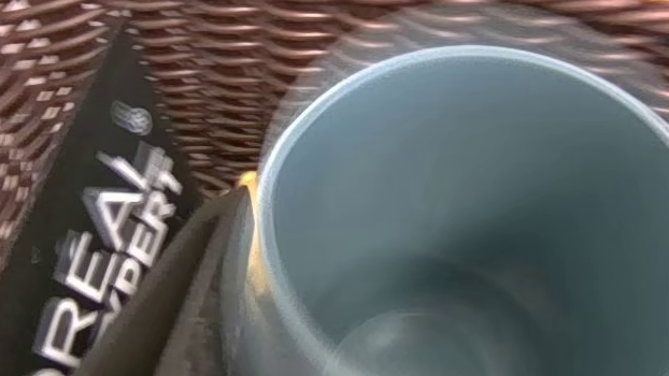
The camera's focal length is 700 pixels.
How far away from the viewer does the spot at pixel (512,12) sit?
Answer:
about 16.3 cm
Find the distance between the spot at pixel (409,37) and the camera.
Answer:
about 17.6 cm
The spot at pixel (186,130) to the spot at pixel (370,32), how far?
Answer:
about 7.7 cm
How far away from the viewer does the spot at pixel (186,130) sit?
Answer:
about 22.7 cm
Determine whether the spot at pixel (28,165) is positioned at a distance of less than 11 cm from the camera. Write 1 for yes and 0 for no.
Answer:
0
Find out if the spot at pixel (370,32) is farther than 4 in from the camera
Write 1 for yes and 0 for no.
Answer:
1
